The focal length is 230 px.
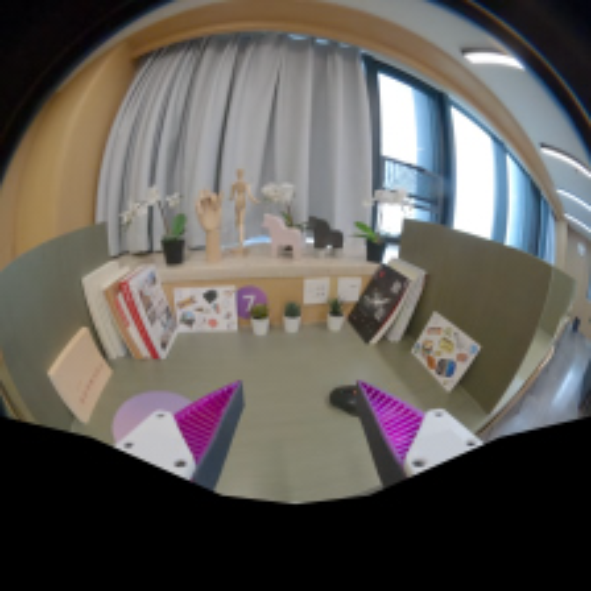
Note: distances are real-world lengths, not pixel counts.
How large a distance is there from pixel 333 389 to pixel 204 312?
47.5cm

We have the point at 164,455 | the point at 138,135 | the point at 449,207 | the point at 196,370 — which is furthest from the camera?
the point at 449,207

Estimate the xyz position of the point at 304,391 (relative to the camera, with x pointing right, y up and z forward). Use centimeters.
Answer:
(2.1, -23.1, 51.7)

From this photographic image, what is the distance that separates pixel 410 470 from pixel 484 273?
0.583m

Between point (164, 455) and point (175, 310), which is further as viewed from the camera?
point (175, 310)

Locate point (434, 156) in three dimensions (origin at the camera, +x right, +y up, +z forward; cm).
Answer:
(100.5, 100.3, 121.9)

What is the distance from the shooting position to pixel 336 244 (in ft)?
2.751

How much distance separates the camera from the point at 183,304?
701 mm

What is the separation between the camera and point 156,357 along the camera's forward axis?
1.861 ft

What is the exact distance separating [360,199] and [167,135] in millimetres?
1001

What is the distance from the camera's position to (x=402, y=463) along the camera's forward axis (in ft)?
0.204

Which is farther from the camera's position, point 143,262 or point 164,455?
point 143,262

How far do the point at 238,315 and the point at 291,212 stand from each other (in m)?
0.543

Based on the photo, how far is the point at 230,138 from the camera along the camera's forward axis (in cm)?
83.4

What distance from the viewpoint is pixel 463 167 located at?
1090 mm

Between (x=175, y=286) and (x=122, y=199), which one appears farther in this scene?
(x=122, y=199)

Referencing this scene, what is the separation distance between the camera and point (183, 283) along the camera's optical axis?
0.686 metres

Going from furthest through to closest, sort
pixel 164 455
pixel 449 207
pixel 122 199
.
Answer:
1. pixel 449 207
2. pixel 122 199
3. pixel 164 455

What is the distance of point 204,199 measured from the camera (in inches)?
25.70

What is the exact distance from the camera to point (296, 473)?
314 mm

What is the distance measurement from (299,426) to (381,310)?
0.448 meters

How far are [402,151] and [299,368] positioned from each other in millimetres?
1459

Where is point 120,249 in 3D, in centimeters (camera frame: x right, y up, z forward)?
(-87.4, 22.6, 88.0)
